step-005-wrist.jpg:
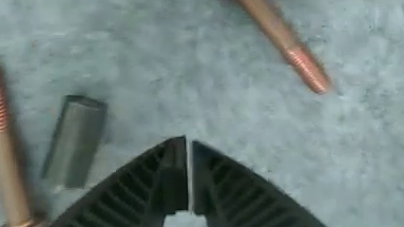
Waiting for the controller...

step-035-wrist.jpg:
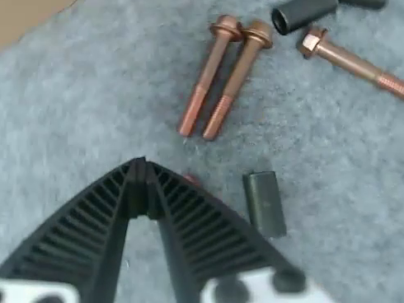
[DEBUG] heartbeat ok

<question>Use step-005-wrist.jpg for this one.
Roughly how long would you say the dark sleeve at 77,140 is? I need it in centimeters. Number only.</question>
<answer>3.6</answer>
